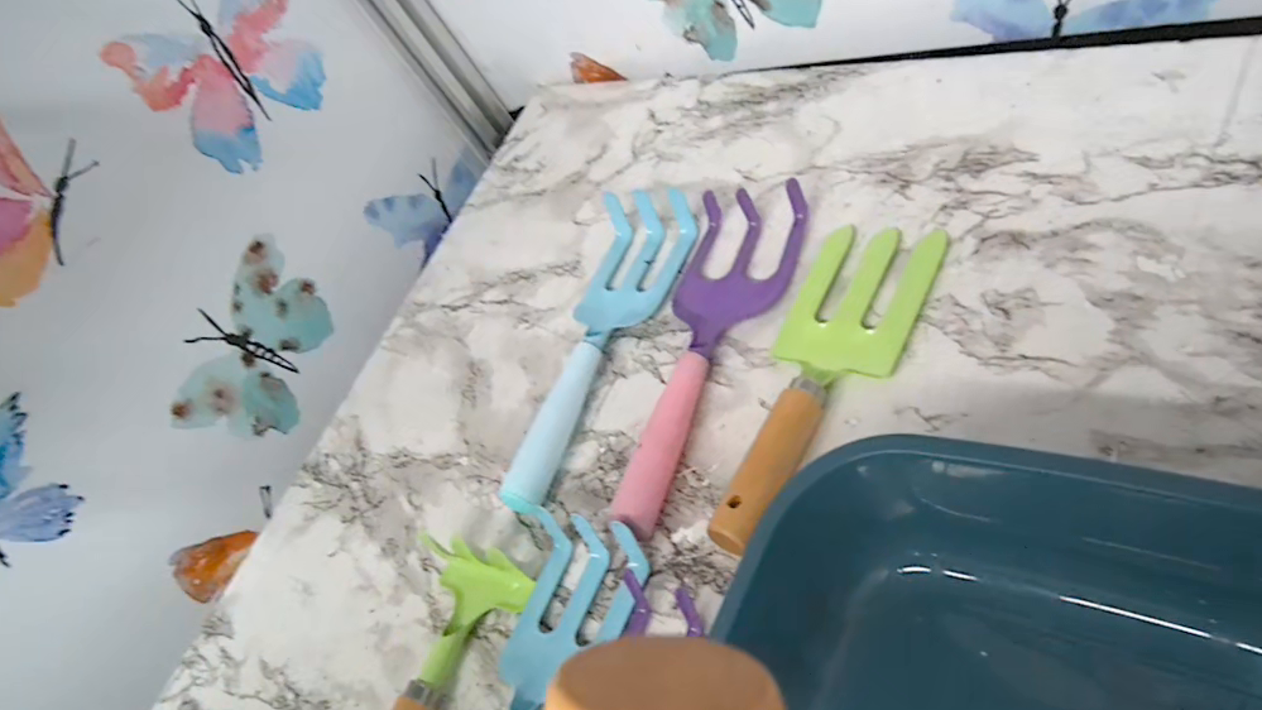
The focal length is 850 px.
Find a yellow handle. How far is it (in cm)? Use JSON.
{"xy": [782, 441], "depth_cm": 39.7}
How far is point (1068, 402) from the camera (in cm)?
36.2
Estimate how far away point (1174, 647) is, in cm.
29.3
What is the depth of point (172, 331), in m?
0.61
